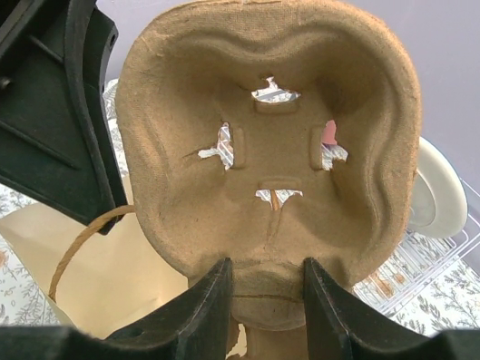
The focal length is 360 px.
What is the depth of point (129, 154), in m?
0.132
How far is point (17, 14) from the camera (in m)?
0.148
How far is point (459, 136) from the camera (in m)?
0.589
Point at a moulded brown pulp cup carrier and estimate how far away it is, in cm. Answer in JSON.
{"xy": [195, 65], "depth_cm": 12.7}
